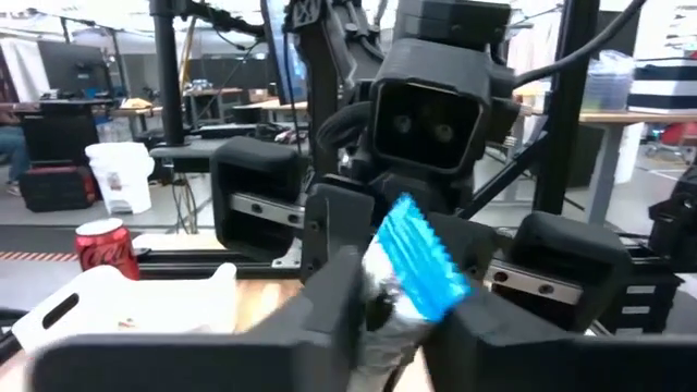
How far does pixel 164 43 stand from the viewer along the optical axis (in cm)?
86.9

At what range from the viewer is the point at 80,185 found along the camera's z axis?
10.460ft

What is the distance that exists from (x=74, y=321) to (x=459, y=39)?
507 mm

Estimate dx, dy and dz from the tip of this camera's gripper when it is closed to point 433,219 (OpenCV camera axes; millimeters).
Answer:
(23, -11, 34)

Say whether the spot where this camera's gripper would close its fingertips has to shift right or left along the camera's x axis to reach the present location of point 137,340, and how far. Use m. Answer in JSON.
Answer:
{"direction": "left", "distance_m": 0.032}

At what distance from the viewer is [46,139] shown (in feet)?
10.68

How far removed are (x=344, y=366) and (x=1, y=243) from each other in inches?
141.79

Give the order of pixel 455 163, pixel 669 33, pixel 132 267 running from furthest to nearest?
pixel 669 33
pixel 132 267
pixel 455 163

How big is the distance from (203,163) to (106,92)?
3506mm

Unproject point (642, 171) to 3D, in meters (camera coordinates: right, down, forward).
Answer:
(3.086, -0.294, 3.707)

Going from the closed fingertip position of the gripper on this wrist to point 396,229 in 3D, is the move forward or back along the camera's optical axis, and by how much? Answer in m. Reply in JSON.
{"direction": "back", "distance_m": 0.022}

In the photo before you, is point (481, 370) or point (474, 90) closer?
point (481, 370)

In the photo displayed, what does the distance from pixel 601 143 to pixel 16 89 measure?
5.23 metres

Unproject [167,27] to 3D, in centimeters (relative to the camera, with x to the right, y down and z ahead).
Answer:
(-45.4, -42.2, 86.1)

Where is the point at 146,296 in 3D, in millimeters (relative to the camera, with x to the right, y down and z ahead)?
(-276, 131, 470)

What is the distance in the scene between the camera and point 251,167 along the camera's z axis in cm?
16.3

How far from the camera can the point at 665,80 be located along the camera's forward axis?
1522mm

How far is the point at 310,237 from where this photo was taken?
159mm

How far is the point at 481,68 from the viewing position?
148 mm

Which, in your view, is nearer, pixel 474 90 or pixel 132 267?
pixel 474 90

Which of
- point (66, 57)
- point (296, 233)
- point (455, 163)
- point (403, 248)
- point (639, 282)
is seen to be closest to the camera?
point (403, 248)

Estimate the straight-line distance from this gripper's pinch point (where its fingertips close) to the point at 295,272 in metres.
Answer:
0.49

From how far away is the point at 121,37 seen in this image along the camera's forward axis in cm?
381.3

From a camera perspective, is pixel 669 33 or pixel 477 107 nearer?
pixel 477 107

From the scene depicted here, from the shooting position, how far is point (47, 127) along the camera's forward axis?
323.4 centimetres

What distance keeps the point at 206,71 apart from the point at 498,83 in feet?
14.73

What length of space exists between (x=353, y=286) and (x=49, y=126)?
14.036 feet
